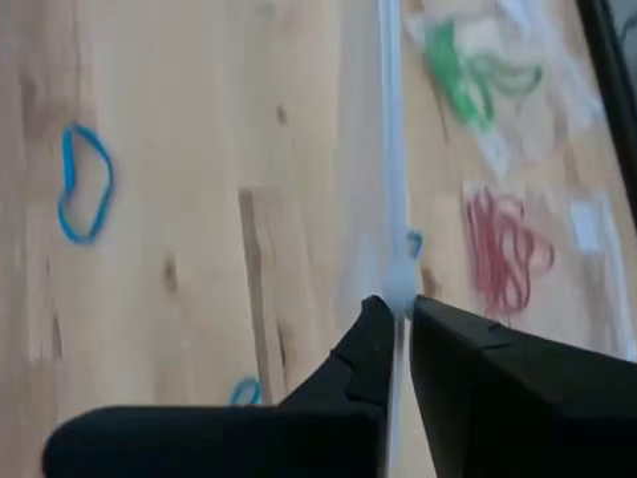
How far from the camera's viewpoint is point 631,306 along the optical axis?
36.2cm

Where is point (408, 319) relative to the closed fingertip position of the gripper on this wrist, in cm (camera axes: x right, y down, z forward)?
(0.1, -0.2, -1.4)

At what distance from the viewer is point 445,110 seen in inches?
14.39

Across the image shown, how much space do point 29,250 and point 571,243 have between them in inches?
16.26

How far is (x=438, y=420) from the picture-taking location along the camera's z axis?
77mm

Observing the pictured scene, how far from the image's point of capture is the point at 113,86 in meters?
0.316

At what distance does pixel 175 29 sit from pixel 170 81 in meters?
0.044

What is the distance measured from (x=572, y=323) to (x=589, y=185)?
0.132 meters

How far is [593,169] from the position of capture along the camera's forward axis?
385 millimetres

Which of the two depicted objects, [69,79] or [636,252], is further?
[636,252]

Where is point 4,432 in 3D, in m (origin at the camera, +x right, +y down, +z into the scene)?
(-0.181, 0.112, 0.261)

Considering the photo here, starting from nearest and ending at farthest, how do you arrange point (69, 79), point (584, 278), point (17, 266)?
point (17, 266)
point (69, 79)
point (584, 278)

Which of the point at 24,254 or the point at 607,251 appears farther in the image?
the point at 607,251

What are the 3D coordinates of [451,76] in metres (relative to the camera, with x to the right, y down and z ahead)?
(0.118, -0.143, 0.370)

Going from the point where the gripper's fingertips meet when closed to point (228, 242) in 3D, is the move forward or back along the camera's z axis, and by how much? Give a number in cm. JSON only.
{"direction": "forward", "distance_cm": 20.0}

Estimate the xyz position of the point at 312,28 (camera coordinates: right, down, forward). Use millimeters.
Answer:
(-4, -174, 357)

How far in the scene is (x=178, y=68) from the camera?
1.075 feet

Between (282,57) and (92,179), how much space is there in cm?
16.8

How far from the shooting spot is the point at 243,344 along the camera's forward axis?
296 millimetres

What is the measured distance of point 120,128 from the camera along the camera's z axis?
311 mm

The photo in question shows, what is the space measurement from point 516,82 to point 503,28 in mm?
57

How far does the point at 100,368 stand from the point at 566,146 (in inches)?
16.41

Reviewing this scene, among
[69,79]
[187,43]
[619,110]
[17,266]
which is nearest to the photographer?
[17,266]

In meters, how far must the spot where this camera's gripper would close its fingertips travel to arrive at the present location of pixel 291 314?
0.205

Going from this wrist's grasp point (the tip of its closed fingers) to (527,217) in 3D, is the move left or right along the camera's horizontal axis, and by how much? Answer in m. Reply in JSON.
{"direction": "right", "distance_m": 0.163}

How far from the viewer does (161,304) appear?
0.291 m

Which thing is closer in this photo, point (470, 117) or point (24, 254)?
point (24, 254)
